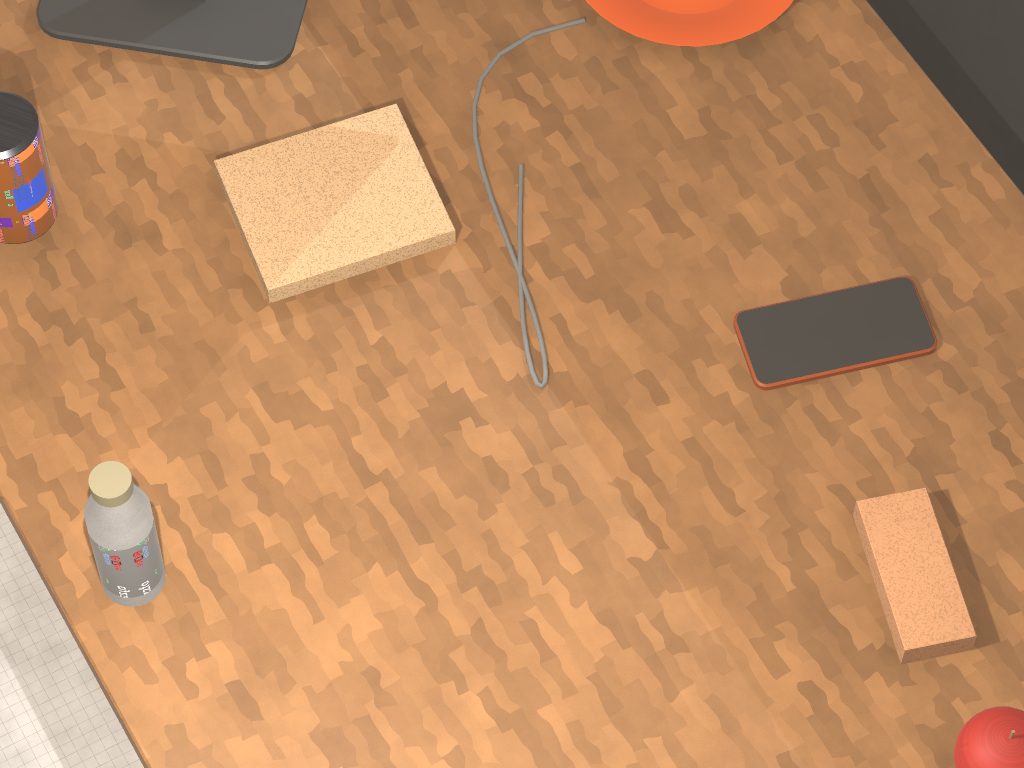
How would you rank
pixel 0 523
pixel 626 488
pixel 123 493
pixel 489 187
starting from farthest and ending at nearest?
1. pixel 0 523
2. pixel 489 187
3. pixel 626 488
4. pixel 123 493

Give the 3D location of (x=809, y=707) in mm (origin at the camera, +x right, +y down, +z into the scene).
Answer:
(216, 235, 2033)

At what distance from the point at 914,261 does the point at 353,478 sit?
0.485m

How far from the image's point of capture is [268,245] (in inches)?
87.14

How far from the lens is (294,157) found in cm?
225.7

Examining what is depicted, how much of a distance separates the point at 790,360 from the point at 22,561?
113.0 cm

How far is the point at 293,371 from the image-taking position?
7.142ft

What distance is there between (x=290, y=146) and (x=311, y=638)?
432mm

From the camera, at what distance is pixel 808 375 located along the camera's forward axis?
2.169m

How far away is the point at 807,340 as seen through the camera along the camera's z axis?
2.185m

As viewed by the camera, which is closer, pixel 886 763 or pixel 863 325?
pixel 886 763

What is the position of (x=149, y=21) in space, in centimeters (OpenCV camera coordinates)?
(-30.3, -30.3, 234.1)

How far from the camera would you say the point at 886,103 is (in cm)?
231.4

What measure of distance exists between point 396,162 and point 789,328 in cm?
34.4

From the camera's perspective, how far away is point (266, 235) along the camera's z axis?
7.277ft

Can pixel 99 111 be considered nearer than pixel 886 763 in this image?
No

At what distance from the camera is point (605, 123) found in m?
2.302
